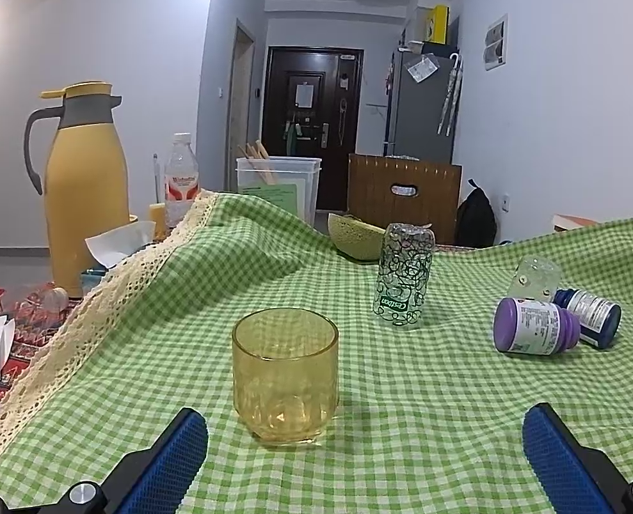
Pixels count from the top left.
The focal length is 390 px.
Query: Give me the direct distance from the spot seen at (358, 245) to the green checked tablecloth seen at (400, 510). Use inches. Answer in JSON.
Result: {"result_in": 20.7}
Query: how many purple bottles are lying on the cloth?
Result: There is one purple bottle lying on the cloth.
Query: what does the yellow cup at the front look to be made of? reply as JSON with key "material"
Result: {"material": "transparent glass or plastic"}
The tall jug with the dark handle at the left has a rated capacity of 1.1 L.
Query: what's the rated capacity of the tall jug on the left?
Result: The tall jug's rated capacity is 1.1 L.
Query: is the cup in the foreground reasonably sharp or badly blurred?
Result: The foreground cup is reasonably sharp.
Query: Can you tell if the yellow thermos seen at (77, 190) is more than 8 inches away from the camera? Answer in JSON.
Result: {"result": true}
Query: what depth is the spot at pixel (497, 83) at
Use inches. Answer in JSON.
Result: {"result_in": 84.5}
